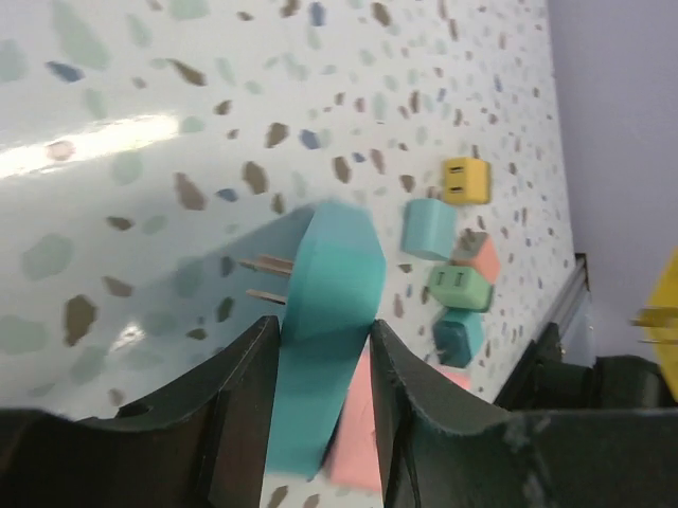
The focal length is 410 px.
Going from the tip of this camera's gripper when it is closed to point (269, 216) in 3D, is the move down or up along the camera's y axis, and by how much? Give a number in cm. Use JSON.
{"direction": "up", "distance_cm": 4.8}

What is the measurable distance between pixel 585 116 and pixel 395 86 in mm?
455

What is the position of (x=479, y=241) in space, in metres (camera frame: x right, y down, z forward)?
(0.125, -0.015, 0.387)

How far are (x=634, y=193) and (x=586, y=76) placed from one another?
0.633ft

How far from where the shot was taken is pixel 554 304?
2.045 ft

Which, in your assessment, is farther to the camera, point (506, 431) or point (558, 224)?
point (558, 224)

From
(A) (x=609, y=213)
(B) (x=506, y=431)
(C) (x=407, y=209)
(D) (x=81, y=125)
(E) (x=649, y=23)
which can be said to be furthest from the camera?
(A) (x=609, y=213)

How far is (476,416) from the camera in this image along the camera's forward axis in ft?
0.220

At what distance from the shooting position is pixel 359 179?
29.5cm

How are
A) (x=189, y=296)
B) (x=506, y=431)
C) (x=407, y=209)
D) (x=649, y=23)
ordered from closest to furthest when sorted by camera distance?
(x=506, y=431)
(x=189, y=296)
(x=407, y=209)
(x=649, y=23)

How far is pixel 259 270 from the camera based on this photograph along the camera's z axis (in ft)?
0.767

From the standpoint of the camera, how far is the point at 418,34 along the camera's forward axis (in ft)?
1.137

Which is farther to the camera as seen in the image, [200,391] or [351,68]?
[351,68]

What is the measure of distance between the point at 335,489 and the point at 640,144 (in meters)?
0.635

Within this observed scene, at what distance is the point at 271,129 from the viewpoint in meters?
0.238

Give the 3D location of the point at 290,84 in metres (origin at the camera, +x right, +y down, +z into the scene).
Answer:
(-0.033, -0.104, 0.247)

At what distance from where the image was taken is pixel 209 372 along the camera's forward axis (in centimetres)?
9.3

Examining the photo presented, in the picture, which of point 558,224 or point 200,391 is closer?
point 200,391

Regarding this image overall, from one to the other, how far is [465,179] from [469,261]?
7.4 cm

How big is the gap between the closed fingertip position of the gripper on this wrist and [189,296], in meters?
0.089

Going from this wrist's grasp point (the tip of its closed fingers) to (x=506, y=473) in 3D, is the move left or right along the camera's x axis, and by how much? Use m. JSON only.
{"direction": "right", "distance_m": 0.022}

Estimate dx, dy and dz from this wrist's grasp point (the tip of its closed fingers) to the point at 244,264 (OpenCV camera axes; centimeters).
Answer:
(-4.8, -2.1, 7.8)

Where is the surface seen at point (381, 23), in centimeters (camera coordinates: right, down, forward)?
(2.7, -17.7, 31.0)

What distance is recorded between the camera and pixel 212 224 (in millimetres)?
213

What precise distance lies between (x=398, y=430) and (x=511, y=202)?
0.470 metres

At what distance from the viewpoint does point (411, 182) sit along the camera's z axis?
34.2 cm

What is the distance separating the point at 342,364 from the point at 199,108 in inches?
5.79
